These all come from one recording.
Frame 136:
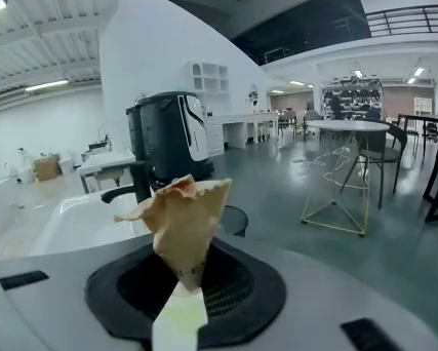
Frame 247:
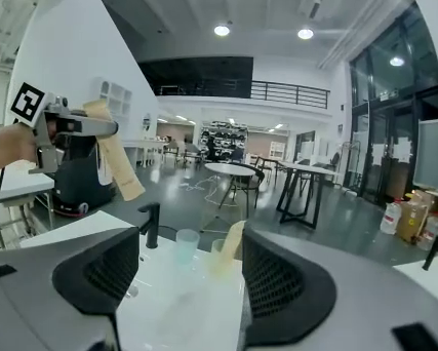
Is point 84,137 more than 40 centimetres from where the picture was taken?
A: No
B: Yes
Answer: A
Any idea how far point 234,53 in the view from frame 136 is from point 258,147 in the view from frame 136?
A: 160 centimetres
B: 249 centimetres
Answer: B
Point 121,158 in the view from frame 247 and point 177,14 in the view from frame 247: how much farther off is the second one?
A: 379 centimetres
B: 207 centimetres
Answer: A
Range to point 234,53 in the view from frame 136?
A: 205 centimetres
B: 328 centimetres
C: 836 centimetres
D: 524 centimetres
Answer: B
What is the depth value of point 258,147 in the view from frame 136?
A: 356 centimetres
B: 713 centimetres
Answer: A
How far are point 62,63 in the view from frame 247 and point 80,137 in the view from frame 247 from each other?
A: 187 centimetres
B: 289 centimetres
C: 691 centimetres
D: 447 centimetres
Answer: B
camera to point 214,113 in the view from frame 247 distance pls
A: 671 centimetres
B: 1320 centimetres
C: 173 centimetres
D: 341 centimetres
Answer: A
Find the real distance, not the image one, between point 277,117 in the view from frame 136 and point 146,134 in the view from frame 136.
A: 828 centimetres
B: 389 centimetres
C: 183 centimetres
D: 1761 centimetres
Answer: B
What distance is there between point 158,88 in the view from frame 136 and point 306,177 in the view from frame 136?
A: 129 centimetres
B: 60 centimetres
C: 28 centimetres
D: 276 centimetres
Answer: D
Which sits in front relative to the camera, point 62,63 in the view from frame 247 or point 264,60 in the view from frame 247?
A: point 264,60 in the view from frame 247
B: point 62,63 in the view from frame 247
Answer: B
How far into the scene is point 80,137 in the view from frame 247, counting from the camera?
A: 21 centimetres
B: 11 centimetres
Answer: A
